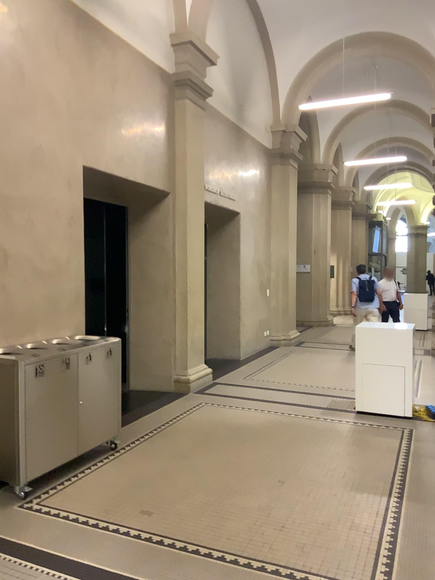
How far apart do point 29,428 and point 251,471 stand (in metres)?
1.74

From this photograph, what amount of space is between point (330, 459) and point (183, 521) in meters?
1.53

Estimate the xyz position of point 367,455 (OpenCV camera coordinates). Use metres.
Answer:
(1.30, 1.48, 4.15)

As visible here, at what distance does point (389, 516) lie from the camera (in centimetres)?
313

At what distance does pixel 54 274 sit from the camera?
4.45 m

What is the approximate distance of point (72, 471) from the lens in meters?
3.86

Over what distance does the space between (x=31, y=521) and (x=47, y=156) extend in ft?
9.75

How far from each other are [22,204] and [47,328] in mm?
1125

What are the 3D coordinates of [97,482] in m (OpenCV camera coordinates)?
(-0.91, 1.51, 3.66)

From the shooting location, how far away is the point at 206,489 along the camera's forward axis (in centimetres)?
355

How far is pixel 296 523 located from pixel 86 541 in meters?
1.30

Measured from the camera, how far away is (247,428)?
4.92 metres

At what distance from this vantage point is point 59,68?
4516 millimetres

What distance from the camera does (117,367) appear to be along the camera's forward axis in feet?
14.5

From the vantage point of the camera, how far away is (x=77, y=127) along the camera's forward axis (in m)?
4.72

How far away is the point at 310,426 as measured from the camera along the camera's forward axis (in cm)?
498

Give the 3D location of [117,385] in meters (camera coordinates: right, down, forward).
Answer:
(-0.91, 0.93, 4.43)
